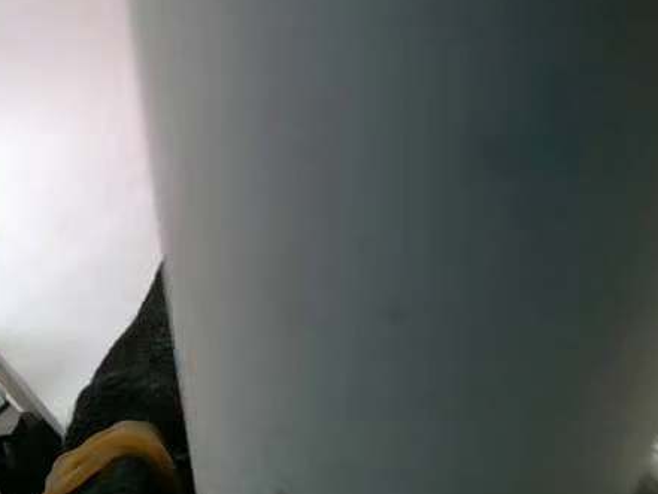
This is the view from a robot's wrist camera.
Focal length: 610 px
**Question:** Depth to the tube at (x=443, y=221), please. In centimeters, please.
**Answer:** 5 cm.

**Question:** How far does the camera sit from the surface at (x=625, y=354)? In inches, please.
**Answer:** 2 in.

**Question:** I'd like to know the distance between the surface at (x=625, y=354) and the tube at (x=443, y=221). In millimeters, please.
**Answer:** 24 mm.

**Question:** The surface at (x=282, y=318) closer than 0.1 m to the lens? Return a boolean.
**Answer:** True

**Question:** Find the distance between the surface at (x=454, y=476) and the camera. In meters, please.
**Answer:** 0.06 m.

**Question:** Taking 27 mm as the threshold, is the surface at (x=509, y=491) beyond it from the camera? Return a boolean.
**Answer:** True

